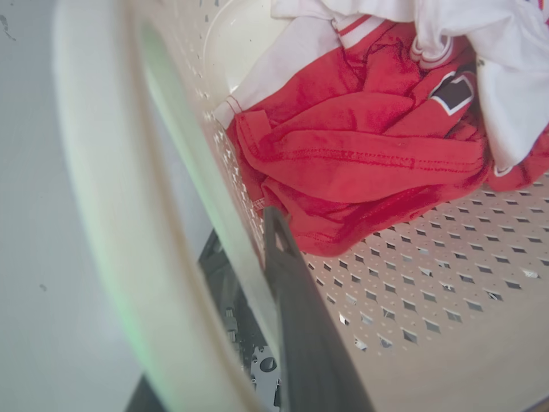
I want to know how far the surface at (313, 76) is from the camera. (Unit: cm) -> about 20.6 centimeters
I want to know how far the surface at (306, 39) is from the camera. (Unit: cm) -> about 20.1 centimeters
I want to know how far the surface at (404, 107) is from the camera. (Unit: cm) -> about 18.7 centimeters
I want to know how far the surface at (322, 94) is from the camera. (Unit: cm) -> about 20.6 centimeters
